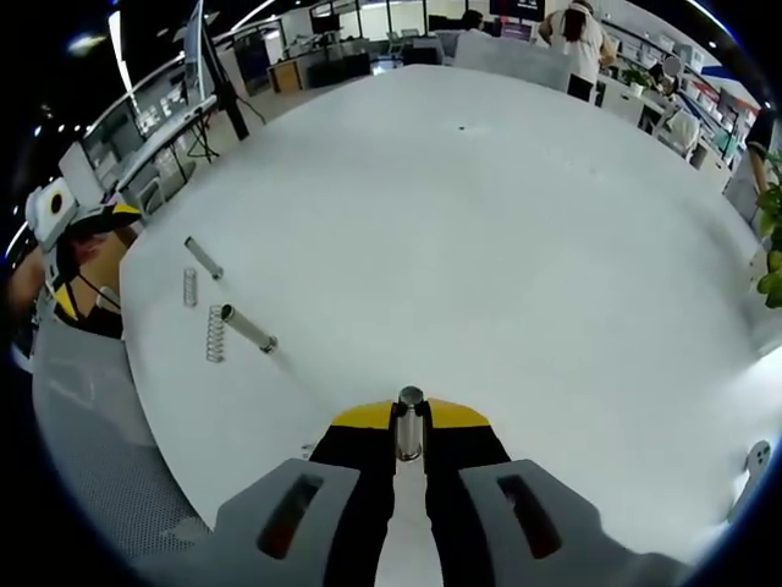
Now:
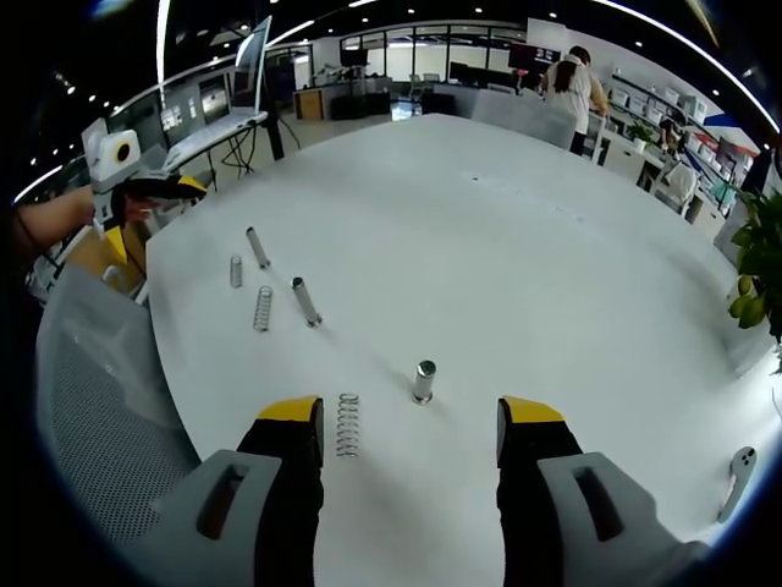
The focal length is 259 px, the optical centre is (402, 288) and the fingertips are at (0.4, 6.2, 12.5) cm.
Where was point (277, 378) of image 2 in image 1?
[239, 413]
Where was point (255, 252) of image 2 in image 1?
[203, 263]
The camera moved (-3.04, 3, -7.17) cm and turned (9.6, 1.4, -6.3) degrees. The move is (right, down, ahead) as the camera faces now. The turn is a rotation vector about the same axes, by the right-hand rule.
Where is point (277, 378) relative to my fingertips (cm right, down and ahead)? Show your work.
Same point in image 1: (239, 413)
Lens distortion: too large to triangulate
Depth by eye: about 20.3 cm
Right of the camera: about -11.1 cm
Down from the camera: about 8.1 cm
Offset = (right, down, depth) - fingertips = (-11.1, 8.1, 20.3) - (0.4, 6.2, 12.5) = (-11.5, 1.9, 7.8) cm
Would the fingertips close on that exact spot? no
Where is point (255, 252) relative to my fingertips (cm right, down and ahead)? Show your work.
Same point in image 1: (203, 263)
Lens distortion: too large to triangulate
Depth by eye: about 28.0 cm
Right of the camera: about -18.0 cm
Down from the camera: about -4.4 cm
Offset = (right, down, depth) - fingertips = (-18.0, -4.4, 28.0) - (0.4, 6.2, 12.5) = (-18.4, -10.6, 15.5) cm
Would the fingertips close on that exact spot? no
